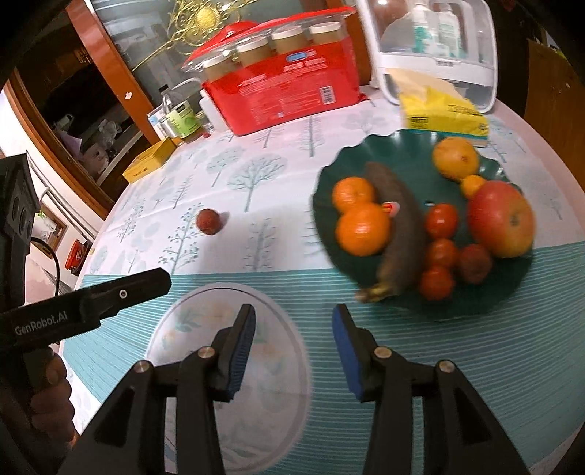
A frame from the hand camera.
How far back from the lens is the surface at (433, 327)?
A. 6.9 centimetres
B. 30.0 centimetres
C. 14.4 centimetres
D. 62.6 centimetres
C
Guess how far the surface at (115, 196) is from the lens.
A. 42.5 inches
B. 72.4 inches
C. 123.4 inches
A
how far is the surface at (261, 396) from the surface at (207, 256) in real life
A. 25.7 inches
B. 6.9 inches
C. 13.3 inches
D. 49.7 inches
B
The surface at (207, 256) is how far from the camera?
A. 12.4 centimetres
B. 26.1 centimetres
B
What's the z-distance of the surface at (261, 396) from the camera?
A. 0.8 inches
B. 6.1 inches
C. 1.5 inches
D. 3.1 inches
B
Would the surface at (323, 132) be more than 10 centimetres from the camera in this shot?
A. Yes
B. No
A
